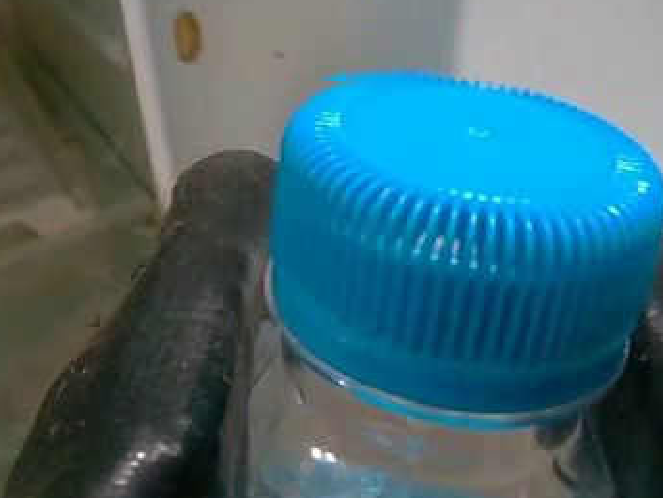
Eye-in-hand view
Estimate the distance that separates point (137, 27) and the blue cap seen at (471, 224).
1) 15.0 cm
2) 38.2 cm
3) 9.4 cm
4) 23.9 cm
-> 1
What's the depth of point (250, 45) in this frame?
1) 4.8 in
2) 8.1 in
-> 2
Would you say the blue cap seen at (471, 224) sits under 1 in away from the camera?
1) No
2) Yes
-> 1
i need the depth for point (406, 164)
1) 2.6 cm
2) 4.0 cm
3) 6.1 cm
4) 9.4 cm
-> 3
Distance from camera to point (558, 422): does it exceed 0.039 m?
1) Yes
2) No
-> 1
